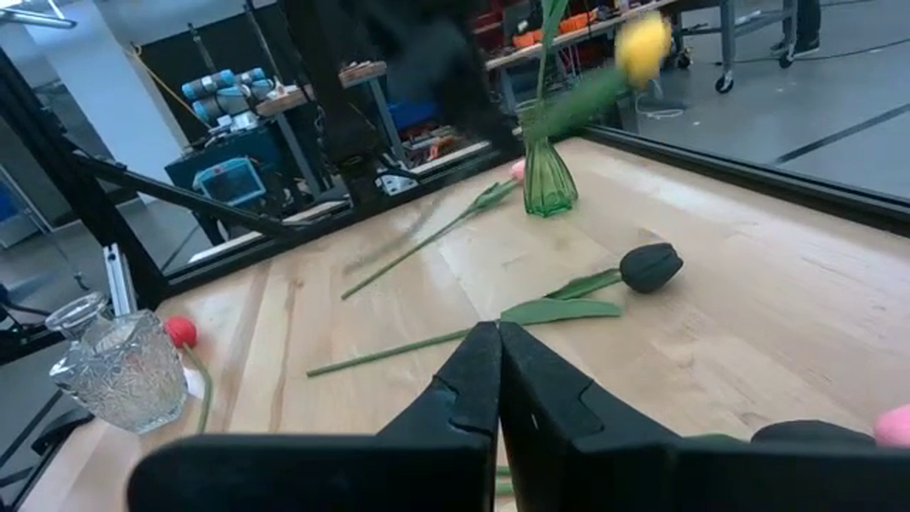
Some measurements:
end effector tip to the black tulip distance: 28.1 centimetres
remaining TCP advance to the leaf located at (545, 310): 24.7 centimetres
the leaf located at (545, 310) lateral side vs the fingertips: right
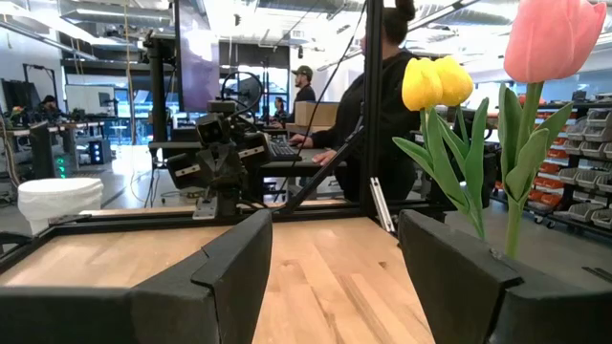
end effector tip to the pink tulip distance: 15.6 centimetres
